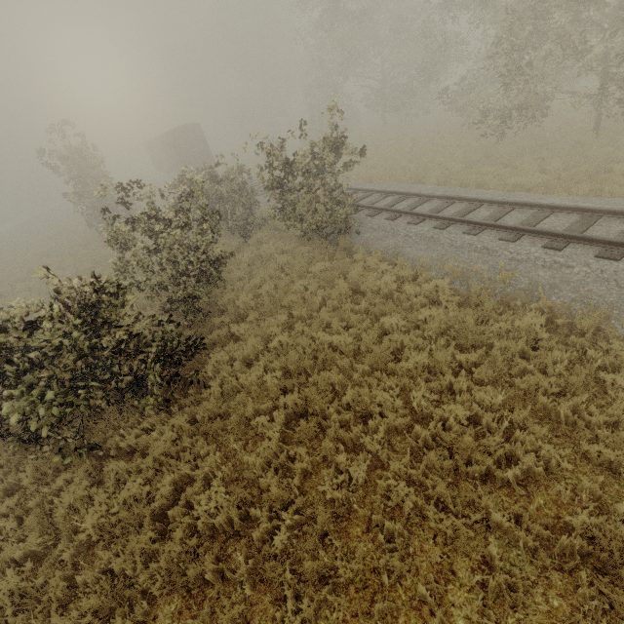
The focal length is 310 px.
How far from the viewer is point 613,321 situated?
18.6 ft

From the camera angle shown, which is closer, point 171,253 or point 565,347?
point 565,347

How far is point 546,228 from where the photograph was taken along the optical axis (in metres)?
8.18

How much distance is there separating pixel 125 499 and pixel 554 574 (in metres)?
6.64

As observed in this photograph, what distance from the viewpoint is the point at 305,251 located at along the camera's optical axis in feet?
39.1

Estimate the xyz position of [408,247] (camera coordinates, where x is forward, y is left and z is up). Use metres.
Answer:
(9.66, -2.97, 2.01)

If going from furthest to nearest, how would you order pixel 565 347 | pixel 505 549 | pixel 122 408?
pixel 122 408, pixel 565 347, pixel 505 549

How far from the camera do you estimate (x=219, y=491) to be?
197 inches

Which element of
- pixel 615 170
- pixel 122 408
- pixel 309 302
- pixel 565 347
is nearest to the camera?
pixel 565 347

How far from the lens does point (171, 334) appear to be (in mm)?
6648

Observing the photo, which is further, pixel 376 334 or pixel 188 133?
pixel 188 133

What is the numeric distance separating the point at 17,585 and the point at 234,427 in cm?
366

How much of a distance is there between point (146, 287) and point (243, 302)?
2.77m

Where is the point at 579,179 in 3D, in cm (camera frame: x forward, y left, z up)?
(1068, -916, 452)

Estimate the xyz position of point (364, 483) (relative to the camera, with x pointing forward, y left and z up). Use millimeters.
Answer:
(4938, -825, -2708)

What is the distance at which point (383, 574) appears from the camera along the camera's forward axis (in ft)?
12.9

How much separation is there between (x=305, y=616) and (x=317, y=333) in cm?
526

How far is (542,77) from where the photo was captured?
11.6 m

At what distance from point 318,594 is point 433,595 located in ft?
4.64

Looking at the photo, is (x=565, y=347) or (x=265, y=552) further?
(x=565, y=347)

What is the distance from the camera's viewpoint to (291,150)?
34.5m

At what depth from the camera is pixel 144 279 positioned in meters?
8.98
